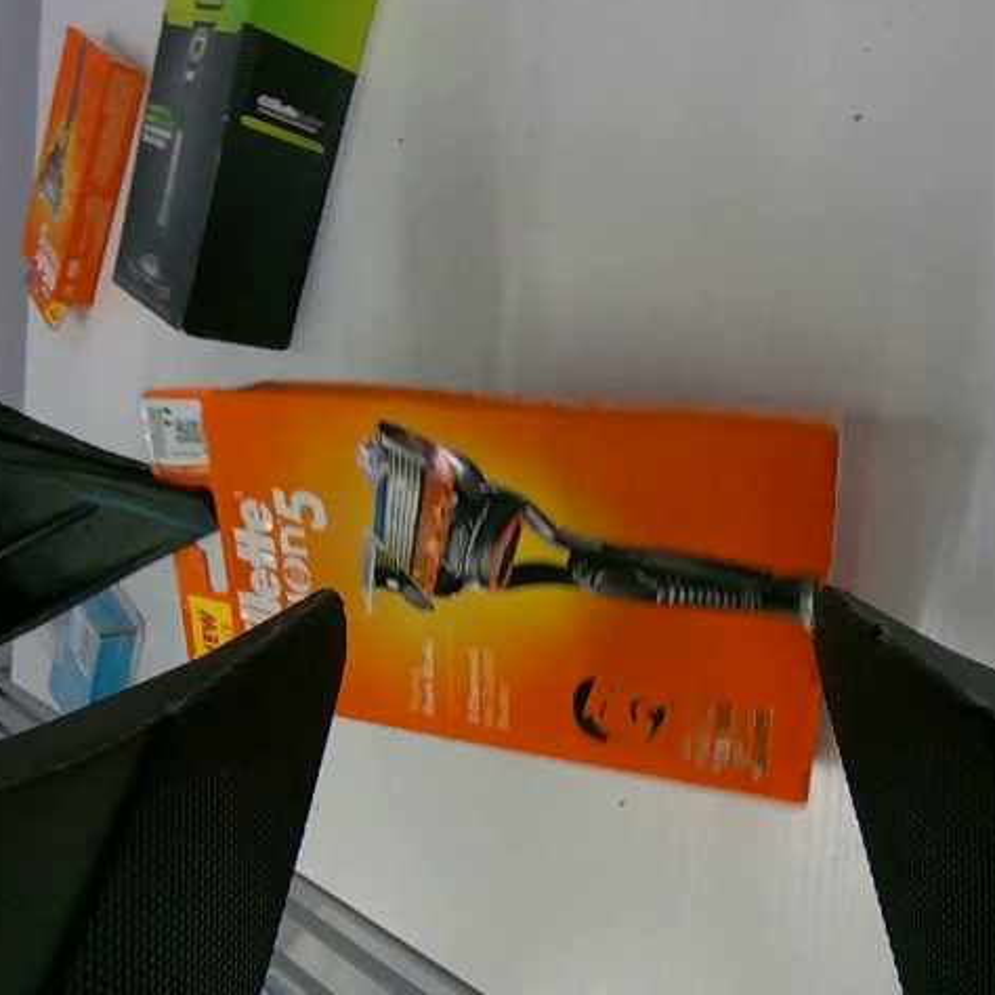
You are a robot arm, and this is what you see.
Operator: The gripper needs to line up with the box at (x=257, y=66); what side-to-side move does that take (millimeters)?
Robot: 139 mm left
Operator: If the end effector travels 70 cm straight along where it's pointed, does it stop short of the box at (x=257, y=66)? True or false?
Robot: false
